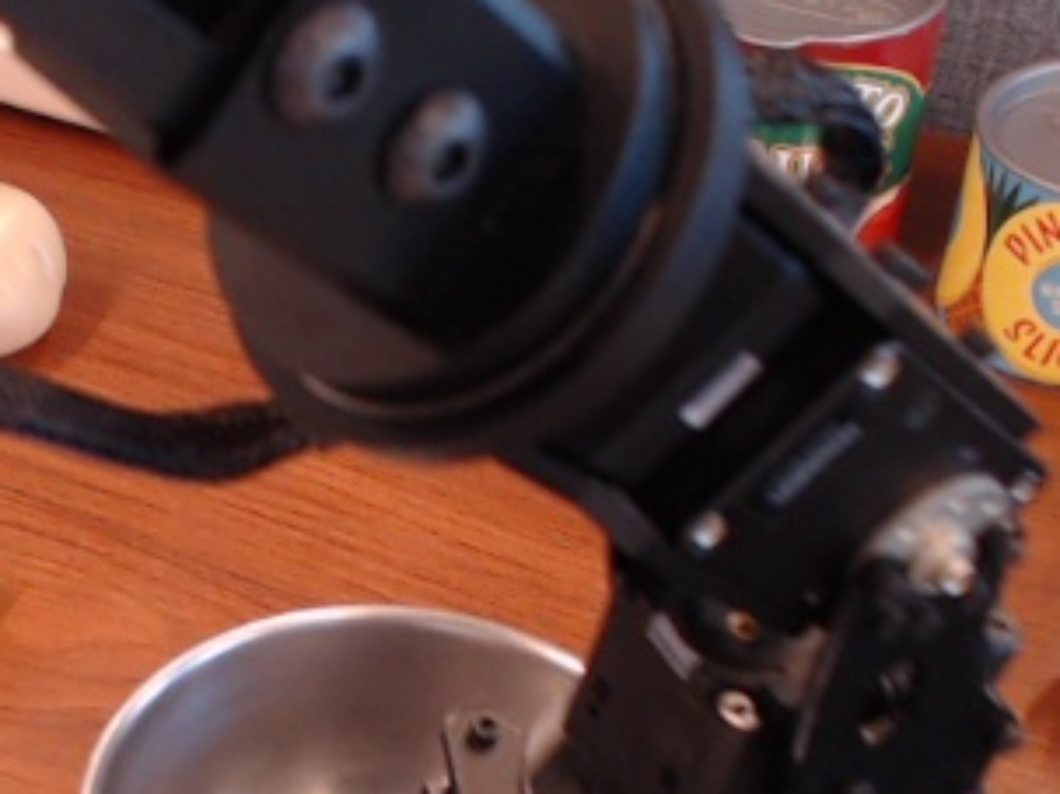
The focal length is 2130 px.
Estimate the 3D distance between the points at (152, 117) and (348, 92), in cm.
1.4
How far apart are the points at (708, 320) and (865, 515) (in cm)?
3.5
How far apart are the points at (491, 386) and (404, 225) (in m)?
0.017
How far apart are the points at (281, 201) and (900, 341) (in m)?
0.073
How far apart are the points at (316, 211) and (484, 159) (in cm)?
1.5
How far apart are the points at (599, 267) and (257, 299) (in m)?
0.031
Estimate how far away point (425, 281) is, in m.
0.162
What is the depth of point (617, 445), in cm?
19.7
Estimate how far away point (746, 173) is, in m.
0.165
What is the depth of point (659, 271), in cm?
16.3
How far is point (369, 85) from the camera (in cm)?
14.7
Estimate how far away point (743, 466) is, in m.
0.204
